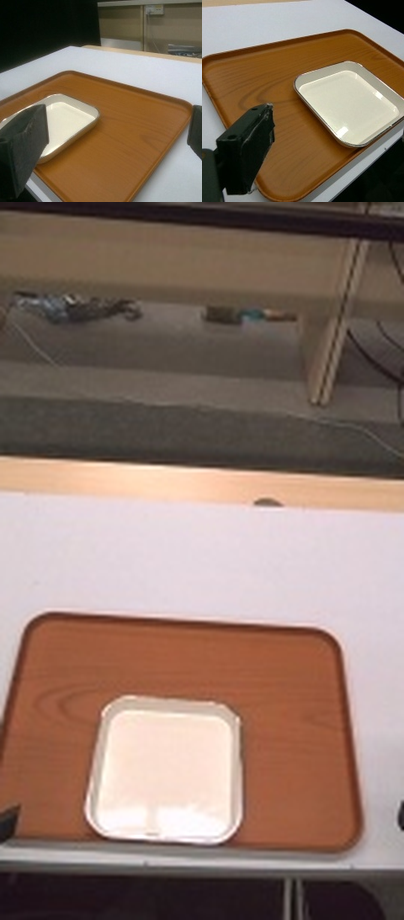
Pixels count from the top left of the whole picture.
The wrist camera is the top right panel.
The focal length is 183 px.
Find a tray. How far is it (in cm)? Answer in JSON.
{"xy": [251, 79], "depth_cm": 29.6}
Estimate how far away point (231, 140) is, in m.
0.067
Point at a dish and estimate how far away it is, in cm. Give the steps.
Position in the image: (348, 101)
Edge pixels: (325, 67), (381, 132)
Span in pixels = sqrt((381 - 325)**2 + (132 - 67)**2) = 86 px
Real span ~ 15.2 cm
Depth = focal length * real span / span in pixels = 183 * 15.2 / 86 = 32.3 cm
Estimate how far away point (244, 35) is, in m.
0.385
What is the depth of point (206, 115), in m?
0.237
